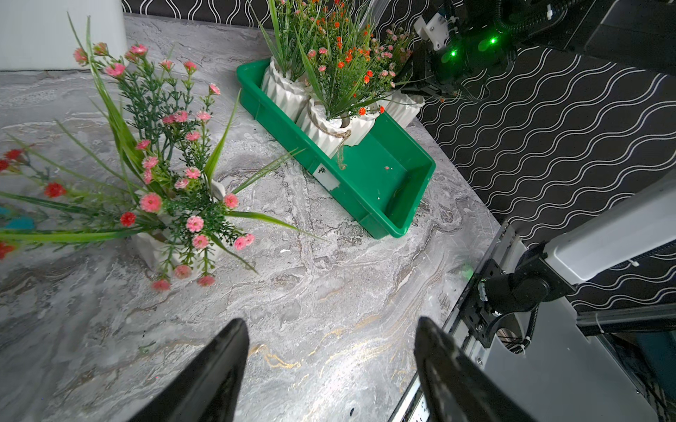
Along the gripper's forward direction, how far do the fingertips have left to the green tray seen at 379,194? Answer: Roughly 38.0 cm
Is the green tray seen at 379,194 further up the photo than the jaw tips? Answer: Yes
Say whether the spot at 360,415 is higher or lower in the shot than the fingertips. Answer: Lower
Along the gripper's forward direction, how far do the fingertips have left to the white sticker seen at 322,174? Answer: Roughly 31.8 cm
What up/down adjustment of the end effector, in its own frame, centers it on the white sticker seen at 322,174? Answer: Down: 6.0 cm
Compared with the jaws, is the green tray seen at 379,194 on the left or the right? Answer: Right
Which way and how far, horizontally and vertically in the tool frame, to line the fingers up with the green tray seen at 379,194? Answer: Right: 9.6 cm; down: 12.4 cm
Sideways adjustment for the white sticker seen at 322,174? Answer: Left: 1.8 cm
